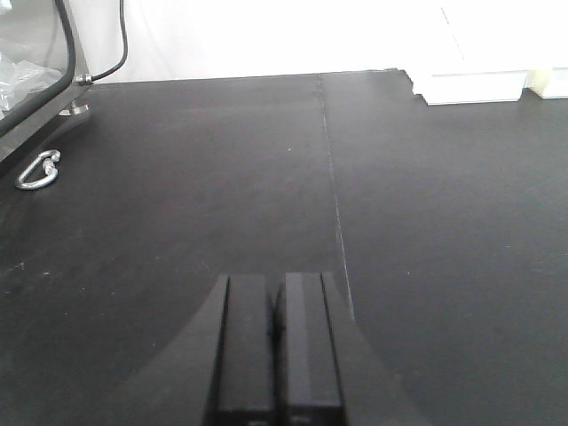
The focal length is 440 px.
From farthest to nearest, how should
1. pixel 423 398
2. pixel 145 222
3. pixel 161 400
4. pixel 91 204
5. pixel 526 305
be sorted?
pixel 91 204 > pixel 145 222 > pixel 526 305 > pixel 423 398 > pixel 161 400

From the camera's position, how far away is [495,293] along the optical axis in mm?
319

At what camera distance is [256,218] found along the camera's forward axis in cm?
42.0

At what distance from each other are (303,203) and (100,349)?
22.4 centimetres

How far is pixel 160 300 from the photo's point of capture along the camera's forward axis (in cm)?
33.4

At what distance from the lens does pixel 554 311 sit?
0.988 ft

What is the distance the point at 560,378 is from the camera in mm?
258

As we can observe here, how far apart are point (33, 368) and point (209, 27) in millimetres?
662

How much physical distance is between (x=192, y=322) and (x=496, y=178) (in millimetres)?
437

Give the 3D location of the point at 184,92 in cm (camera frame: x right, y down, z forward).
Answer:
(-15.7, -17.7, 77.2)

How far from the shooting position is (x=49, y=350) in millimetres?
298

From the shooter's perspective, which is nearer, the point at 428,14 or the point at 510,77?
the point at 510,77

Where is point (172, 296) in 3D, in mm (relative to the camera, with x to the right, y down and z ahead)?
(-77, 79, 337)

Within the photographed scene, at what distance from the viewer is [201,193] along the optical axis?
468 mm

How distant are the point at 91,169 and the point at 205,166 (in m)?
0.141

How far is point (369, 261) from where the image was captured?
0.357m

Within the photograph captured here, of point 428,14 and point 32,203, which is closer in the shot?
point 32,203

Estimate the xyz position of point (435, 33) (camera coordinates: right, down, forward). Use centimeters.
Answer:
(25.7, -25.5, 70.2)

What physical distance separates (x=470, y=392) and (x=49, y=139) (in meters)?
0.606

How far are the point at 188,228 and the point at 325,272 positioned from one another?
14.0 cm

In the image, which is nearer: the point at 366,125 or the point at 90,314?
the point at 90,314

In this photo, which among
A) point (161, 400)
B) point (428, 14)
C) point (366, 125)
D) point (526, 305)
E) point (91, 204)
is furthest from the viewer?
point (428, 14)

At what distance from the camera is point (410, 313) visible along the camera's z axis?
30.8cm
